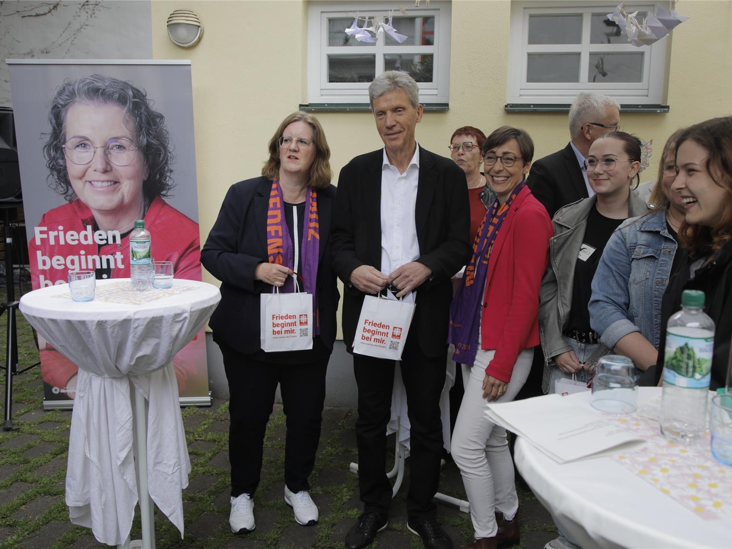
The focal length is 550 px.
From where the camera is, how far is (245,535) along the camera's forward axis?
2.70 meters

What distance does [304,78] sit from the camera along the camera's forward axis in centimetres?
424

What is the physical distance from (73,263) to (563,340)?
11.2ft

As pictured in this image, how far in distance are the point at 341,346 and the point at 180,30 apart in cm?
265

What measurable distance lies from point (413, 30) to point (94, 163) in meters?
2.50

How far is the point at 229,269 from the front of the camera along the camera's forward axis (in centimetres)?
258

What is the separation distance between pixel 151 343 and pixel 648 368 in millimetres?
1791

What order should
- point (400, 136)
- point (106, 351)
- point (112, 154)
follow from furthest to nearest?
point (112, 154), point (400, 136), point (106, 351)

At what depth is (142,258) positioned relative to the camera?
2.43m

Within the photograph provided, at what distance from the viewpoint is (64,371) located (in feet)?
13.9

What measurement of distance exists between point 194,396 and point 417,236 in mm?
2624

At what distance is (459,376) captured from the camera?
334cm

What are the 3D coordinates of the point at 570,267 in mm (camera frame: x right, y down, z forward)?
(879, -32, 2352)

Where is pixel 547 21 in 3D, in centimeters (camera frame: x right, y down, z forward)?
(131, -183, 397)

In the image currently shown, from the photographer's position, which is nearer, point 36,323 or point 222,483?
point 36,323

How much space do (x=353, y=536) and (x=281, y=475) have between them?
2.76 ft

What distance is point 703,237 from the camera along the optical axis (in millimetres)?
1616

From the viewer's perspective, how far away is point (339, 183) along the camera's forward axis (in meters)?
2.65

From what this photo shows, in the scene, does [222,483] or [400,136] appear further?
[222,483]

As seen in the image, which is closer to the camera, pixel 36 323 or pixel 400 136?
pixel 36 323

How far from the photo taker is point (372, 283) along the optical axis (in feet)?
7.89

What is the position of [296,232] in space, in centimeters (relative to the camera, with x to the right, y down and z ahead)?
(-33, -20, 269)

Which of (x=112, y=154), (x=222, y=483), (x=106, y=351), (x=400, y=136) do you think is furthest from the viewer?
(x=112, y=154)
